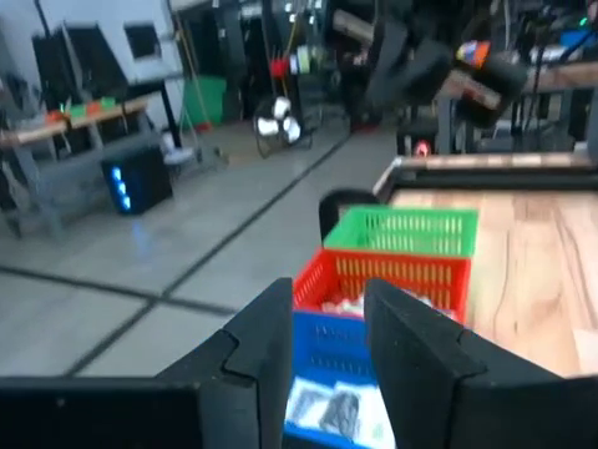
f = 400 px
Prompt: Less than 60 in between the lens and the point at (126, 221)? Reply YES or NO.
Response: NO.

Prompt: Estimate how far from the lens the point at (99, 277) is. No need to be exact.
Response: Around 251 cm.

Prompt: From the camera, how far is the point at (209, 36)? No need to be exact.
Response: Around 508 cm.

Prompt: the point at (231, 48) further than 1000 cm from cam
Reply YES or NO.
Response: NO.

